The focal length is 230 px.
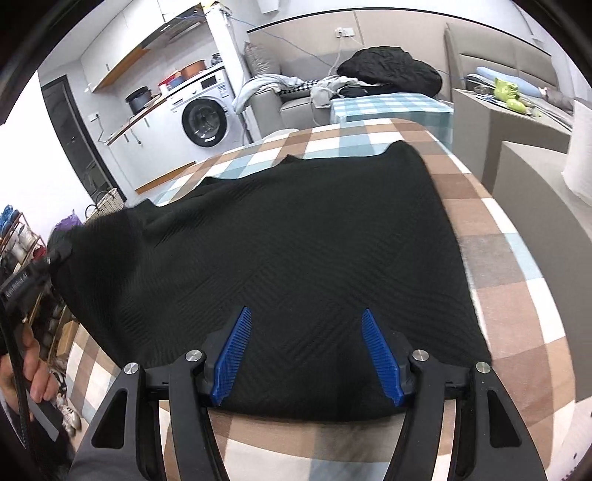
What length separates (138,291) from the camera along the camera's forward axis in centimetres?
22.3

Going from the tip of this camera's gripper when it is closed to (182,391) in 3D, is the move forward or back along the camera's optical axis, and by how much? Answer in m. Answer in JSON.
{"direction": "back", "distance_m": 0.077}

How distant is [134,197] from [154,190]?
1.634 ft

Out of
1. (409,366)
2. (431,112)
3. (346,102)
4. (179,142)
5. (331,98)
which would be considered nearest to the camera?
(409,366)

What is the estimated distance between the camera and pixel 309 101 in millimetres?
1305

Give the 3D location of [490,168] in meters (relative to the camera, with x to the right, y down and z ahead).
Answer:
(0.569, -0.270, 0.483)

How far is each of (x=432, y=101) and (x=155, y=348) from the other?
1468mm

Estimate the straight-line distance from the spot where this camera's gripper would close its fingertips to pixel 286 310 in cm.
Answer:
4.7

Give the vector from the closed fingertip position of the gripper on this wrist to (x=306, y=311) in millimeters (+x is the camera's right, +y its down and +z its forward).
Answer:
(0, 5, 39)

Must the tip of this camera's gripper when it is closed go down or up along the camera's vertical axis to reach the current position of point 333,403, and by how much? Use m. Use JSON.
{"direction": "down", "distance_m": 0.055}

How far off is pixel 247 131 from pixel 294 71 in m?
0.754

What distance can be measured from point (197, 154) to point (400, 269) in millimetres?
2256

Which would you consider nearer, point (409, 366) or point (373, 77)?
point (409, 366)

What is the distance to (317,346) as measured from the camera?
147 millimetres

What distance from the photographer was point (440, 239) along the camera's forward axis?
0.569 feet

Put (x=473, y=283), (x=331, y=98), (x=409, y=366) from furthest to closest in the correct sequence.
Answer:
(x=331, y=98)
(x=473, y=283)
(x=409, y=366)

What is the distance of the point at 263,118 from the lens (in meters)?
1.411

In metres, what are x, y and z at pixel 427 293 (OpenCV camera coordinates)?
(0.090, 0.027, 0.149)

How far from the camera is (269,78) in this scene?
4.097ft

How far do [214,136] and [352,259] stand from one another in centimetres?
194.6

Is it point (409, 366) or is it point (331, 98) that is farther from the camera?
point (331, 98)

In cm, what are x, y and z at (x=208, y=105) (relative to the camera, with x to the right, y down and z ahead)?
(-79.0, -122.9, 142.0)

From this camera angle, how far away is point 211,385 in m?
0.061

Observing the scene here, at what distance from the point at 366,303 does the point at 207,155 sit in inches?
86.38

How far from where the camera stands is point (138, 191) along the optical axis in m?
2.222

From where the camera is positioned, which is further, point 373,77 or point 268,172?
point 373,77

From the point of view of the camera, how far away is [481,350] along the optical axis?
10.7 centimetres
